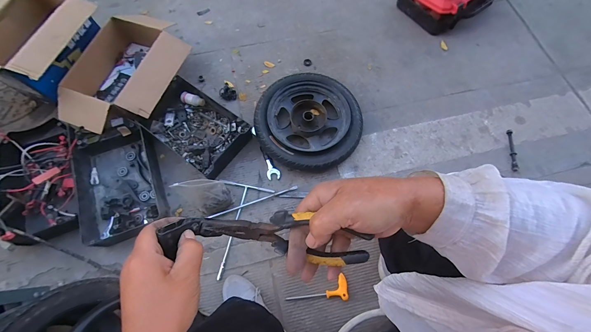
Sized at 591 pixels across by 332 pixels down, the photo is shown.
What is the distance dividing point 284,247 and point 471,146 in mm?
877

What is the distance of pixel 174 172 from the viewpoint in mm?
872

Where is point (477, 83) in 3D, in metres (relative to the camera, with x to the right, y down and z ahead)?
(0.679, -0.310, 0.976)

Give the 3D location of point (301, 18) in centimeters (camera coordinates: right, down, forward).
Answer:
(2.4, -62.9, 111.6)

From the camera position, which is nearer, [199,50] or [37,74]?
[37,74]

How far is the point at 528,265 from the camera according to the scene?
243mm

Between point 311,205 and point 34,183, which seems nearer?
point 311,205

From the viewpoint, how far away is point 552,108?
37.09 inches

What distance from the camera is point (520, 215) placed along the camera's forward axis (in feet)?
0.784

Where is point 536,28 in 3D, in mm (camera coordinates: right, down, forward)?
(985, -562, 1069)

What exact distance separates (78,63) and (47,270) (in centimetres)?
69.3

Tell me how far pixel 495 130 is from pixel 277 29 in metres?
0.908

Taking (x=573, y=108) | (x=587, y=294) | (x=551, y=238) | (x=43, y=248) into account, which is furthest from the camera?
(x=573, y=108)

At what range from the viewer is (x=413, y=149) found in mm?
880

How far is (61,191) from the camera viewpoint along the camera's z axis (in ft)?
2.699

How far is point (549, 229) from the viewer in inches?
9.28

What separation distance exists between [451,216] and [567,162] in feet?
3.306

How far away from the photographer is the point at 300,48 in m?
1.044

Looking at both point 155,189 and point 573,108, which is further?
point 573,108

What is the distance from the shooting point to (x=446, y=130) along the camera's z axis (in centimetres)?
90.3

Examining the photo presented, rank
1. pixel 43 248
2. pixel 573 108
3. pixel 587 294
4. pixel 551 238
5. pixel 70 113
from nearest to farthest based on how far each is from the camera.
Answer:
pixel 587 294, pixel 551 238, pixel 43 248, pixel 70 113, pixel 573 108

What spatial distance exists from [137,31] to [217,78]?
1.112 ft

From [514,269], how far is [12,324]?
0.810m
